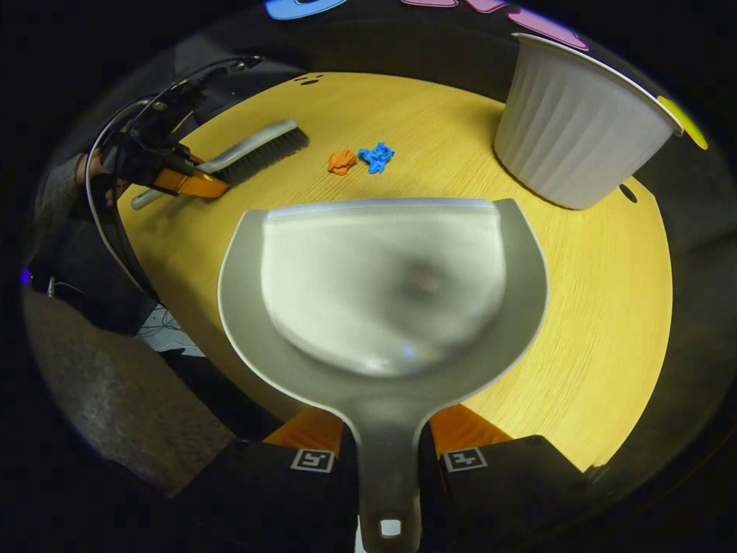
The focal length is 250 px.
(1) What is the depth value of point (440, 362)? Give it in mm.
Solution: The camera is 137 mm from point (440, 362).
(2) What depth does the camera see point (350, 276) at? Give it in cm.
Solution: Close to 16.4 cm.
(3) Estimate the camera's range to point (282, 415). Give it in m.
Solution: It's 0.174 m away.
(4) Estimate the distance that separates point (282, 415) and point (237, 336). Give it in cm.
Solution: It's about 11.4 cm.
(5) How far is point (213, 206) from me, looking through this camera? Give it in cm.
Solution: Roughly 27.5 cm.
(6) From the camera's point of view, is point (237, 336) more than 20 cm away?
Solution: No
